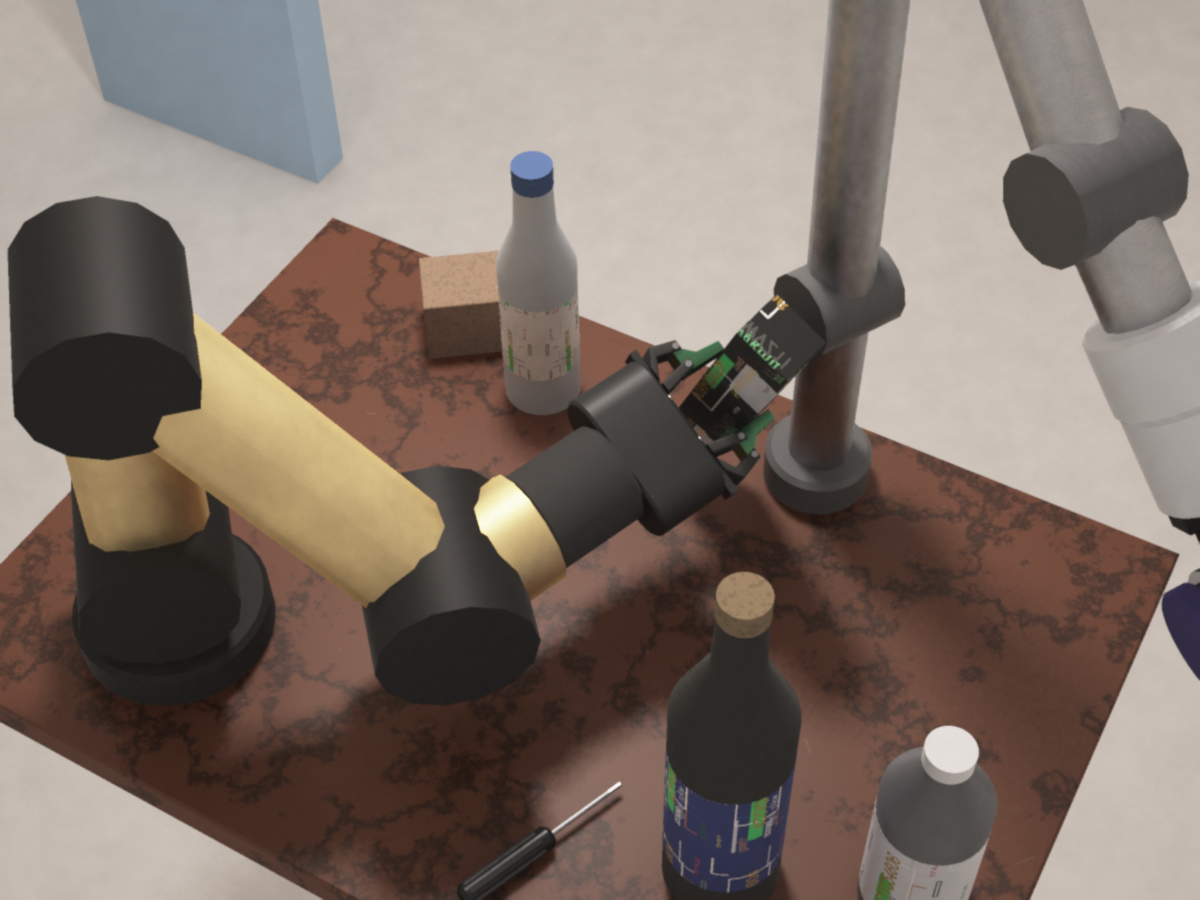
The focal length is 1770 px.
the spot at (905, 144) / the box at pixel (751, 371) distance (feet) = 6.5
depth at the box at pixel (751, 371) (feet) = 3.7
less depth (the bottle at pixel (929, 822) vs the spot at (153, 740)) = bottle at pixel (929, 822)
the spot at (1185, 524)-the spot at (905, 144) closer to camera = spot at (1185, 524)
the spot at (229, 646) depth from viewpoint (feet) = 4.0
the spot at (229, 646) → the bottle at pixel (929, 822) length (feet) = 1.6
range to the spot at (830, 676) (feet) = 4.0
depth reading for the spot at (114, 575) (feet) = 3.7
